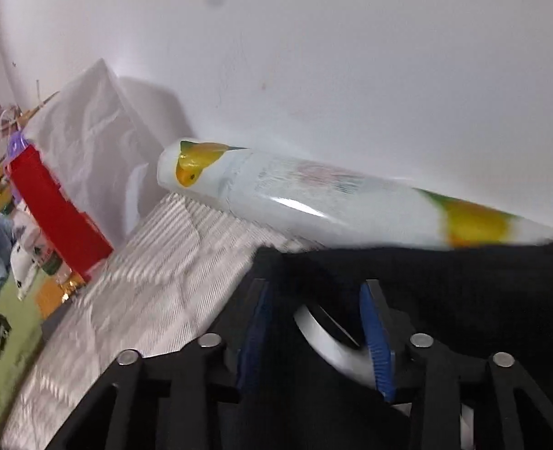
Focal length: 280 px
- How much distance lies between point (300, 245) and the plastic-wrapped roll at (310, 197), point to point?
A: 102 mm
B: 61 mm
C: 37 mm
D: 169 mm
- C
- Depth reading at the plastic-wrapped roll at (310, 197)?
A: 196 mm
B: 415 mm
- A
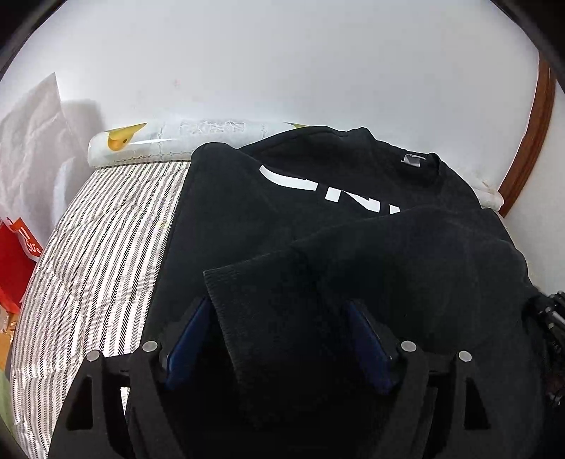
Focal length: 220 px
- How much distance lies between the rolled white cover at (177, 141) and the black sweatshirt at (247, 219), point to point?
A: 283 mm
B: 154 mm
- B
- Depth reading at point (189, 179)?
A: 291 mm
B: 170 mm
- B
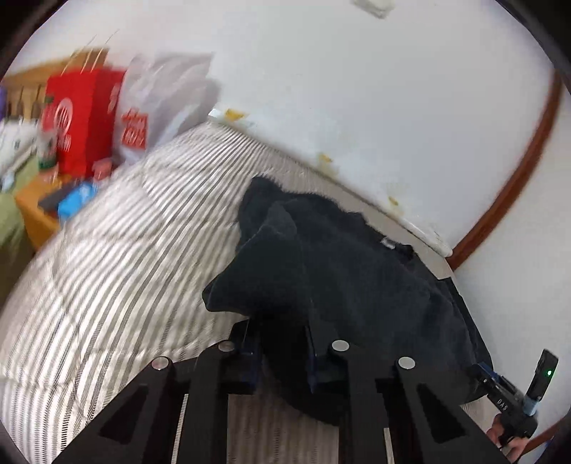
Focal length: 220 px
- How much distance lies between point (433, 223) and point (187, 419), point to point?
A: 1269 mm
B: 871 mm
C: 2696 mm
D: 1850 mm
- B
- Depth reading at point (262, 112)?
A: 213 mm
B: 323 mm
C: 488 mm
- C
